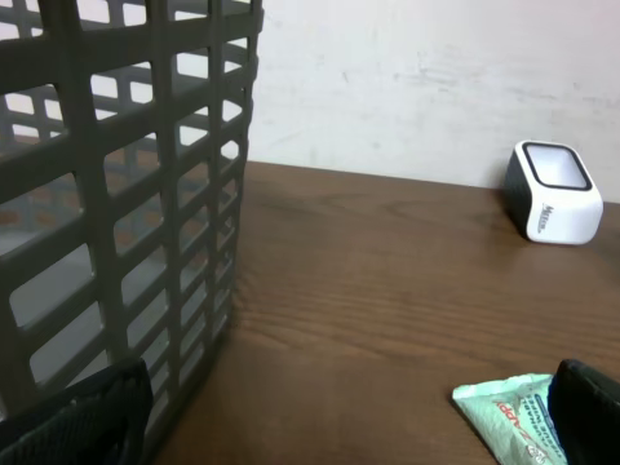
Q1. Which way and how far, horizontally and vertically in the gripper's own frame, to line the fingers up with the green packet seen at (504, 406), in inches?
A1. Right by 4.0 in / down by 5.7 in.

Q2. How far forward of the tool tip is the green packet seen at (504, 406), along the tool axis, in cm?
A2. 12.2 cm.

